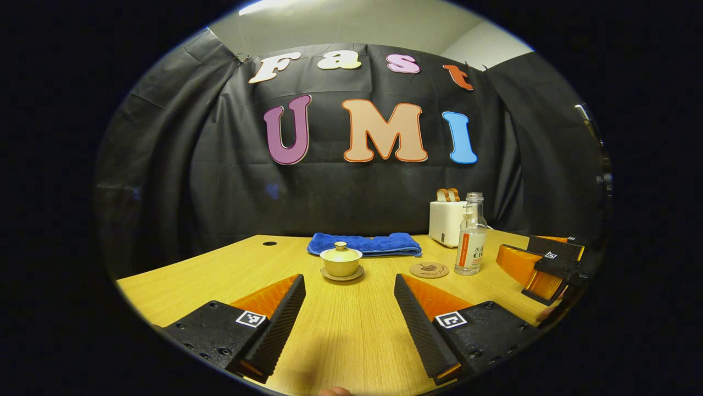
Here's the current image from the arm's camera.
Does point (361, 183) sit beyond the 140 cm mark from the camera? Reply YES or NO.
NO
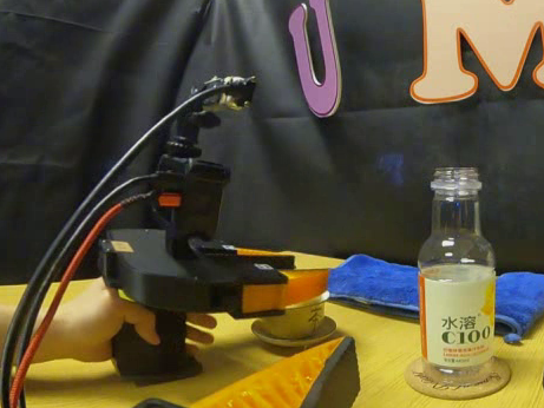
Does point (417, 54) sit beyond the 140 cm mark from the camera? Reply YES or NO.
NO
